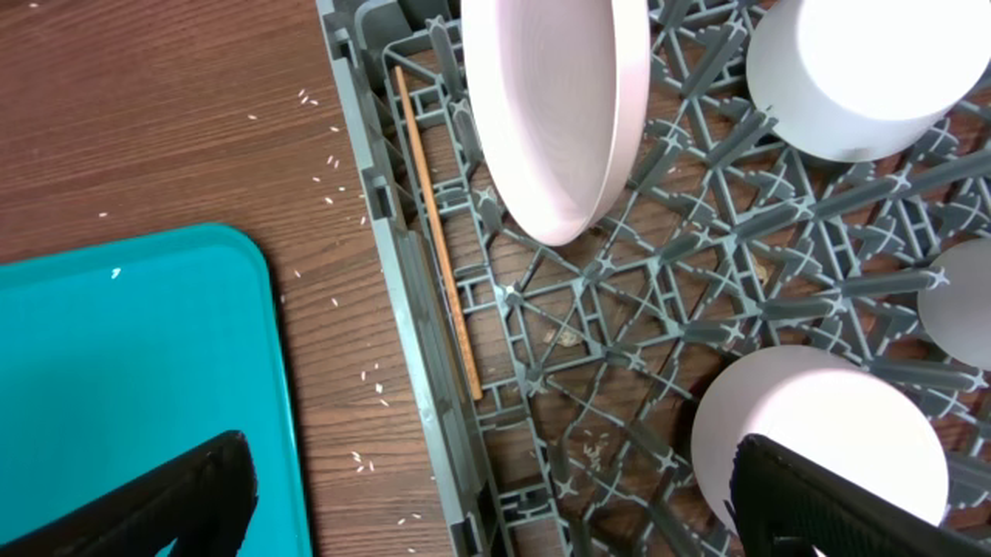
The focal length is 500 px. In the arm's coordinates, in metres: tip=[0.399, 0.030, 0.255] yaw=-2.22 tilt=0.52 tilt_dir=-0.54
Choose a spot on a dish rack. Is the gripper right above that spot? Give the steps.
Dish rack: pixel (762, 246)
Spot straight below the gripper: (515, 362)
Gap right in the picture ~ 0.162 m
Gap up in the picture ~ 0.076 m
Picture right, in the arm's axes = (cos(yaw), sin(yaw)) = (cos(-2.22), sin(-2.22)) = (-0.605, -0.797)
Picture up, in the arm's axes = (-sin(yaw), cos(yaw)) = (0.797, -0.605)
Move = gap right * picture right + gap up * picture up = 0.162 * (-0.605, -0.797) + 0.076 * (0.797, -0.605) = (-0.037, -0.175) m
New position = tip + move = (0.399, 0.030) + (-0.037, -0.175) = (0.362, -0.145) m
Distance to move = sqrt((-0.037)**2 + (-0.175)**2) = 0.179 m
Lined up (within 0.02 m)? 0.179 >= 0.02, so no
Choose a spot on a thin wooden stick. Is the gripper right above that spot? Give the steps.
Thin wooden stick: pixel (400, 79)
Spot straight below the gripper: (515, 362)
Gap right in the picture ~ -0.082 m
Gap up in the picture ~ 0.198 m
Picture right, in the arm's axes = (cos(yaw), sin(yaw)) = (cos(-2.22), sin(-2.22)) = (-0.605, -0.797)
Picture up, in the arm's axes = (-sin(yaw), cos(yaw)) = (0.797, -0.605)
Move = gap right * picture right + gap up * picture up = -0.082 * (-0.605, -0.797) + 0.198 * (0.797, -0.605) = (0.207, -0.054) m
New position = tip + move = (0.399, 0.030) + (0.207, -0.054) = (0.606, -0.024) m
Distance to move = sqrt(0.207**2 + (-0.054)**2) = 0.214 m
Lined up (within 0.02 m)? 0.214 >= 0.02, so no
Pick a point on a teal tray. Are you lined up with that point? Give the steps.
Teal tray: pixel (143, 369)
Spot straight below the gripper: (515, 362)
Gap right in the picture ~ -0.279 m
Gap up in the picture ~ -0.011 m
Picture right, in the arm's axes = (cos(yaw), sin(yaw)) = (cos(-2.22), sin(-2.22)) = (-0.605, -0.797)
Picture up, in the arm's axes = (-sin(yaw), cos(yaw)) = (0.797, -0.605)
Move = gap right * picture right + gap up * picture up = -0.279 * (-0.605, -0.797) + (-0.011) * (0.797, -0.605) = (0.160, 0.229) m
New position = tip + move = (0.399, 0.030) + (0.160, 0.229) = (0.559, 0.259) m
Distance to move = sqrt(0.160**2 + 0.229**2) = 0.279 m
Lined up (within 0.02 m)? 0.279 >= 0.02, so no
